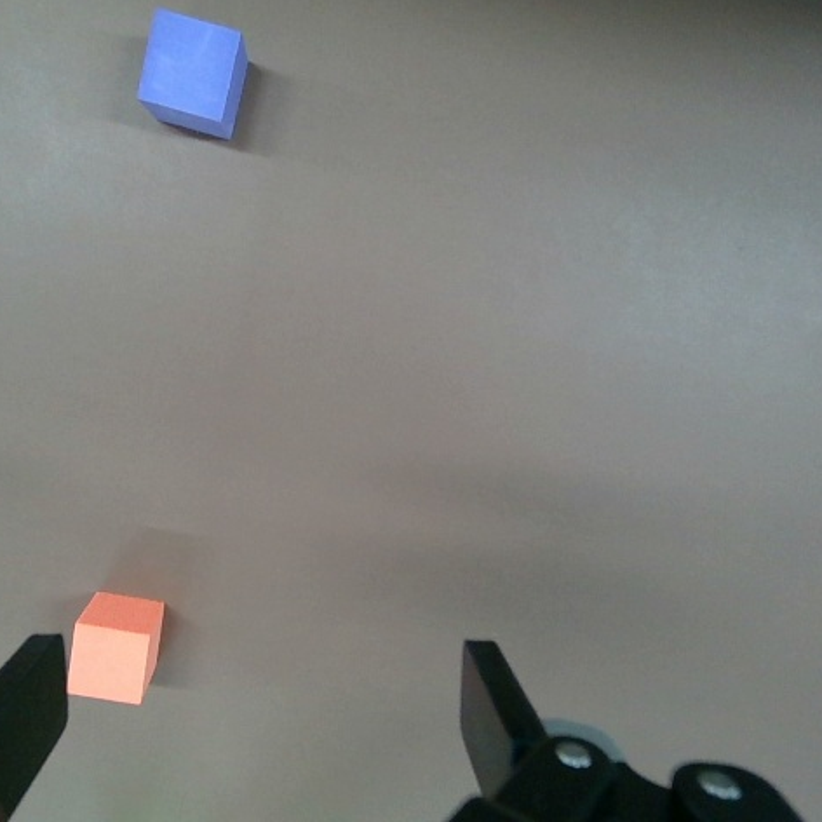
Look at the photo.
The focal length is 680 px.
<question>Down or up in the picture: which way must the blue block seen at (195, 63) go to end up at the orange block seen at (114, 648)?</question>
<answer>Down</answer>
<question>gripper too close to the blue block seen at (195, 63). which way should it move sideways, left or right?</question>
<answer>Right</answer>
<question>Which horizontal direction in the frame should the gripper slide to line up with the orange block seen at (114, 648)?</question>
<answer>Left</answer>
